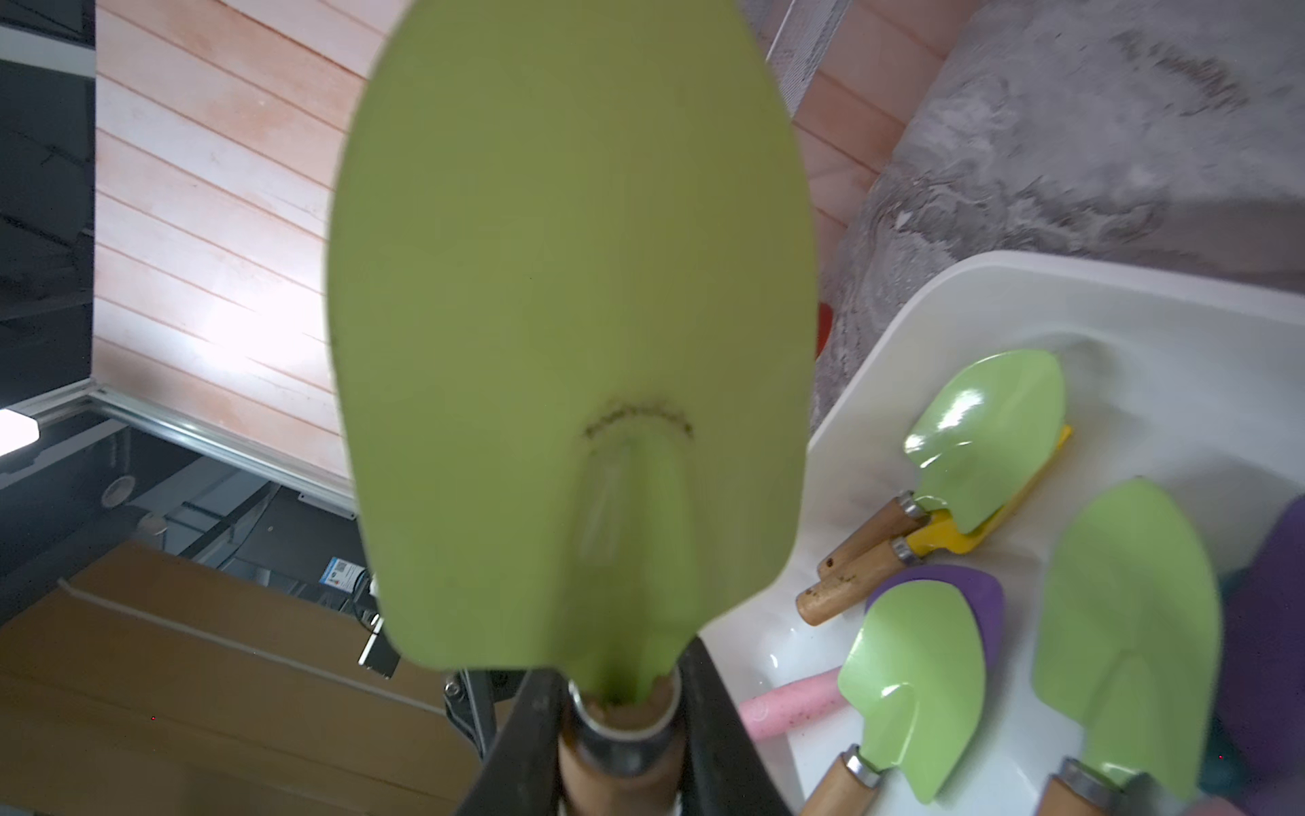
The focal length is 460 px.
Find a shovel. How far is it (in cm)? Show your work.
Pixel: (981, 440)
Opposite edges: (906, 437), (990, 516)
Size in the image = sqrt((990 - 906)^2 + (516 - 437)^2) = 115 px
Real size: about 6.7 cm
Depth = focal length * real size / size in the image = 460 * 6.7 / 115 = 26.8 cm
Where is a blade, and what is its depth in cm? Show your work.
Pixel: (913, 670)
Opposite edges: (875, 768), (959, 592)
Size in the image = sqrt((959 - 875)^2 + (768 - 592)^2) = 195 px
Real size: about 10.1 cm
Depth = focal length * real size / size in the image = 460 * 10.1 / 195 = 23.8 cm
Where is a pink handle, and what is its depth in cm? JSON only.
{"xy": [804, 701], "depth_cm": 30.0}
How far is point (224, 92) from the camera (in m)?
0.57
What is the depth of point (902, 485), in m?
0.32
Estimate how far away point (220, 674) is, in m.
1.92
